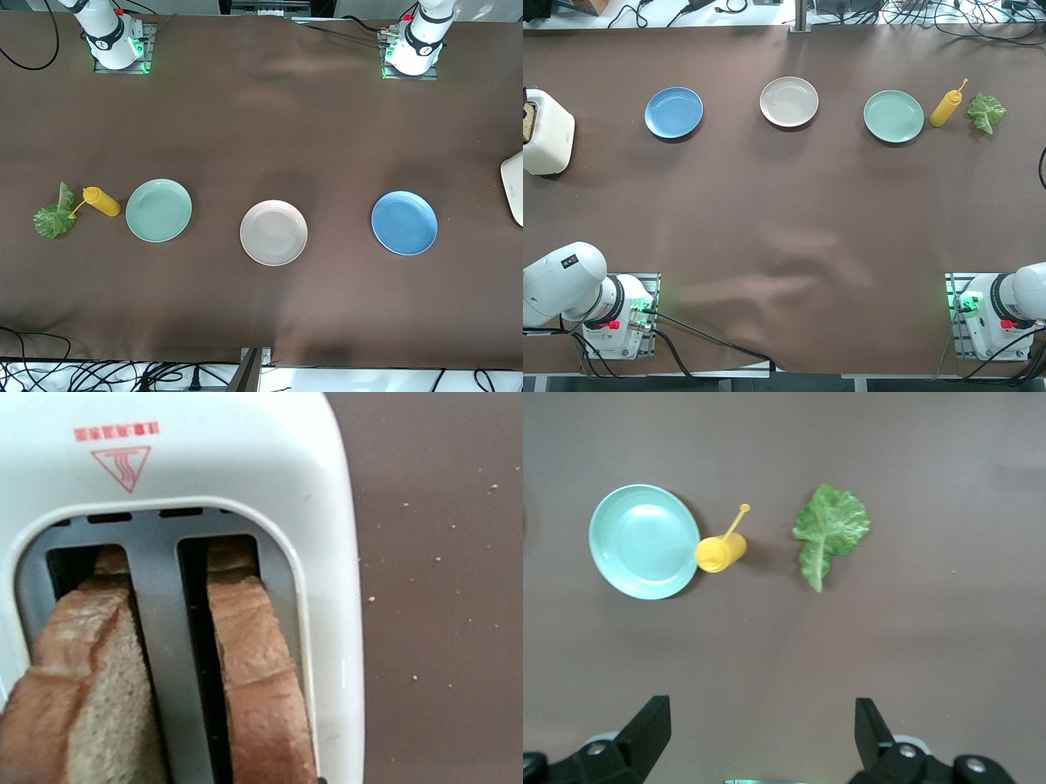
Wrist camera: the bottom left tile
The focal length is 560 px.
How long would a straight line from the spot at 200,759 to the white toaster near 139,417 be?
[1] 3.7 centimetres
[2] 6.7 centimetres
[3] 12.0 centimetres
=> [3] 12.0 centimetres
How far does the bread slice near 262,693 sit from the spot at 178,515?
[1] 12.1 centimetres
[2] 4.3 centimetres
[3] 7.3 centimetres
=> [3] 7.3 centimetres
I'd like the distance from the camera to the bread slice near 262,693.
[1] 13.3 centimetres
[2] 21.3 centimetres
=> [1] 13.3 centimetres
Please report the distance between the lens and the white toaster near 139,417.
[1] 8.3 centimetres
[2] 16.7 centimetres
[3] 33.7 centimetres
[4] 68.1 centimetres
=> [2] 16.7 centimetres
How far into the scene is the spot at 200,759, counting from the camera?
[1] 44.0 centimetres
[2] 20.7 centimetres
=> [2] 20.7 centimetres
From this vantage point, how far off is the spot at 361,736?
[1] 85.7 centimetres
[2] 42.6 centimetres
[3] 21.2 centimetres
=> [3] 21.2 centimetres
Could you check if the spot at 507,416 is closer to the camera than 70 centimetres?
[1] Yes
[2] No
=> [1] Yes
